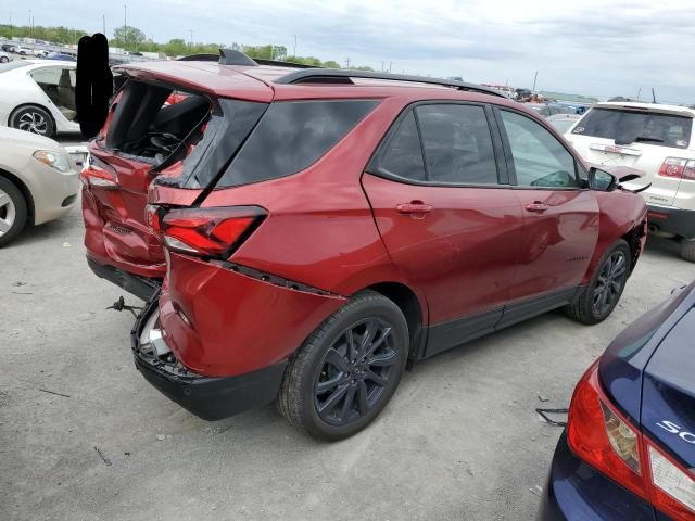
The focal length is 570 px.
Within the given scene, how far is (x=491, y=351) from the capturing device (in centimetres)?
403

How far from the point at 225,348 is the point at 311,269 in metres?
0.48

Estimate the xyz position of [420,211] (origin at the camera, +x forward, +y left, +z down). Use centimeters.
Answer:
(278, -36, -24)

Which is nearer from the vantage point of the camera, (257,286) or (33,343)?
(257,286)

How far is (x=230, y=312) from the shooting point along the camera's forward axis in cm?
228

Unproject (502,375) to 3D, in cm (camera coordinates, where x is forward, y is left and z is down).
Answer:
(372, -101, 75)

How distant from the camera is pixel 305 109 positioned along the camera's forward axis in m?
2.54

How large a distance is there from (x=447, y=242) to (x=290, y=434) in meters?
1.28

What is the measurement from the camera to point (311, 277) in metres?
2.41

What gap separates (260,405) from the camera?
2549 millimetres

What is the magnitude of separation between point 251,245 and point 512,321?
214 cm

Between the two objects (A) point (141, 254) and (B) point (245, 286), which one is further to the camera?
(A) point (141, 254)

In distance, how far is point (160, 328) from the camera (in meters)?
2.67

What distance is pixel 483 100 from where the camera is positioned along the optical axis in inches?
132

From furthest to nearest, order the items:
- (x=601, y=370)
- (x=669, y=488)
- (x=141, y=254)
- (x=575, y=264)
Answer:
(x=575, y=264) → (x=141, y=254) → (x=601, y=370) → (x=669, y=488)

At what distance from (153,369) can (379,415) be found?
4.10ft

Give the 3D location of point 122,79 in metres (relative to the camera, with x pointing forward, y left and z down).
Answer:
(3.47, 1.37, -1.10)

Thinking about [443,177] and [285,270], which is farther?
[443,177]

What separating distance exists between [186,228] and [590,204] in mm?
2925

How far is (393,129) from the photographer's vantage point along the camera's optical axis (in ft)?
9.12

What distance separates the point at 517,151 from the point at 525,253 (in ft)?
2.05

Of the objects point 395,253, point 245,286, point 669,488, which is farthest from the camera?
point 395,253

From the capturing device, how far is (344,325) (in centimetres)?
261
